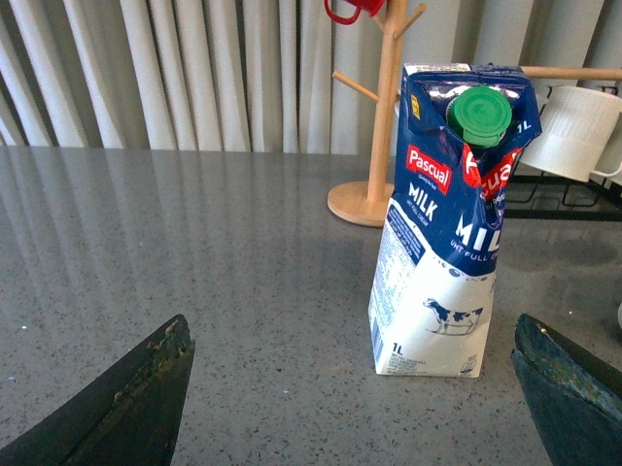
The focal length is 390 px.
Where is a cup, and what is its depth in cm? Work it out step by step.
Location: (579, 116)
Endpoints: (568, 178), (588, 89)
Apparent span = √((588 − 568)² + (178 − 89)²) = 91 px
Real span ≈ 10.0 cm
Distance = focal length × real span ÷ apparent span = 390 × 10.0 ÷ 91 = 42.9 cm
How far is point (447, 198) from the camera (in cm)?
21.0
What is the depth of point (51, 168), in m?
0.635
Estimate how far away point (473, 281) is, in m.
0.205
